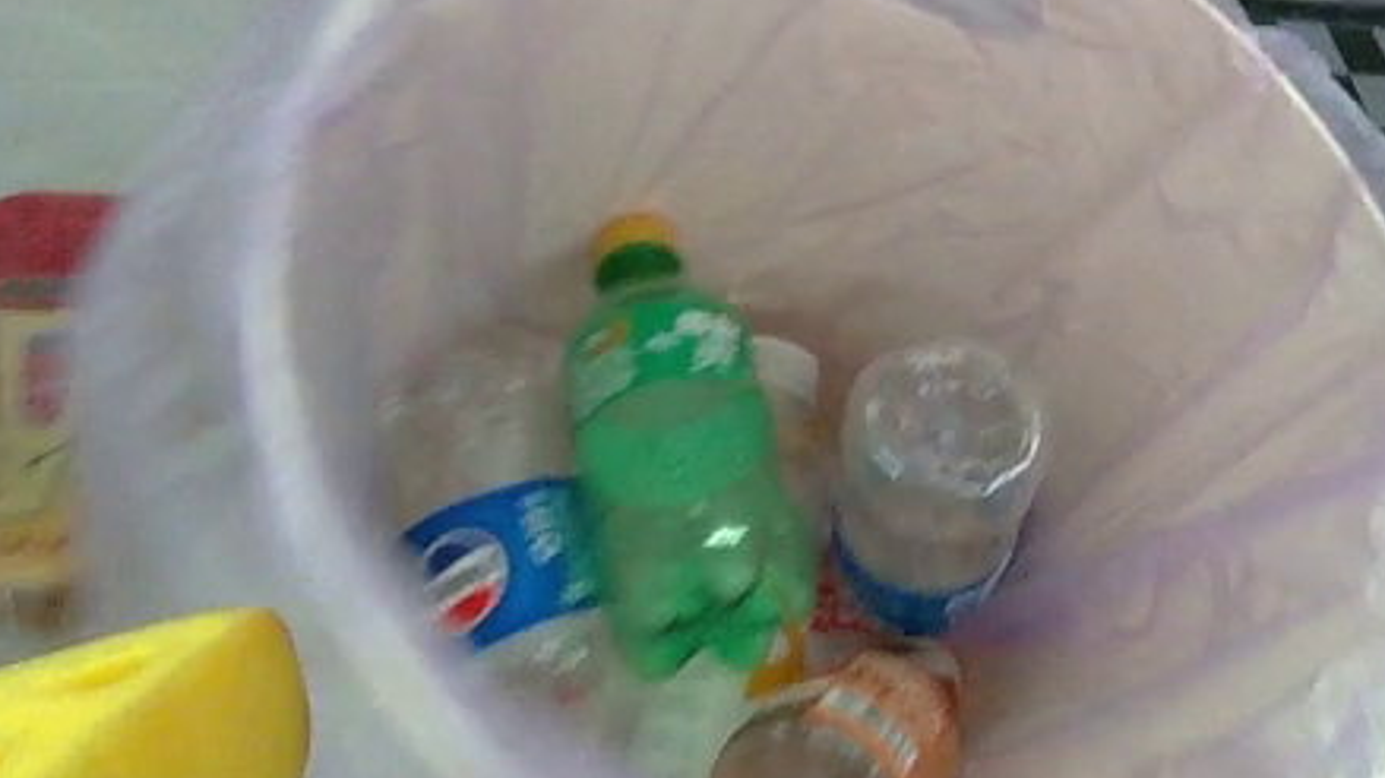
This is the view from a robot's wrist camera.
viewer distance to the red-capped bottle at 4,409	39.5 cm.
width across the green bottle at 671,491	5.9 cm.
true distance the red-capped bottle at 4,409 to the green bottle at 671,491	22.9 cm.
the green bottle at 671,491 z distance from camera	34.4 cm.
